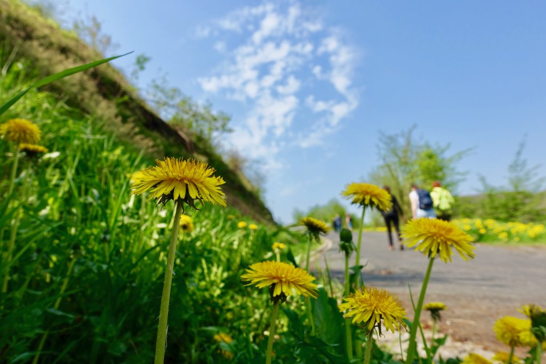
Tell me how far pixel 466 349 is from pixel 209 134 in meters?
12.2

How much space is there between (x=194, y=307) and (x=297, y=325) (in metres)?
0.80

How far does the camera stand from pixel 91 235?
1651 millimetres

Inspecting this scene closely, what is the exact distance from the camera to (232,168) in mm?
14836

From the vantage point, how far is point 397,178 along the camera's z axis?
2434 centimetres

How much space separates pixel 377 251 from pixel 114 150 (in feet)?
20.9

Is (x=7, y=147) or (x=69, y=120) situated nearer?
(x=7, y=147)

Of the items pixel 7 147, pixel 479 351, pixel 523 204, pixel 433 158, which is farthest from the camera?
pixel 433 158

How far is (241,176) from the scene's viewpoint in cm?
1525

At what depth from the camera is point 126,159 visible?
3.08 metres

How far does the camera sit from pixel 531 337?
1052 millimetres

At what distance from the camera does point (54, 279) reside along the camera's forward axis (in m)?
1.21

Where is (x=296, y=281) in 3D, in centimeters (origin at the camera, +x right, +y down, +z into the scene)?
(5, 21, 64)

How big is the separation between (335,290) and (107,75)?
930 cm

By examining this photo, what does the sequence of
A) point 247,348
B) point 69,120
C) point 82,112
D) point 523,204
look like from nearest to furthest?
1. point 247,348
2. point 69,120
3. point 82,112
4. point 523,204

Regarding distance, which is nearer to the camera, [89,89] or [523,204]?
[89,89]

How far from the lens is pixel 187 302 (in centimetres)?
133

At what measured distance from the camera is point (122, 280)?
1232 millimetres

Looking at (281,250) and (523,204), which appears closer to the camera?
(281,250)

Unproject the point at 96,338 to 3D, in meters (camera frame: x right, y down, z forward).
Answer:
(-0.59, 0.53, 1.00)

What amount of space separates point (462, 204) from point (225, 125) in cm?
1734

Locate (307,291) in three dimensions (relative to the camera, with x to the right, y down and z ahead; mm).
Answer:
(78, 244, 662)

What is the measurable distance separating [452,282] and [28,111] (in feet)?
17.2
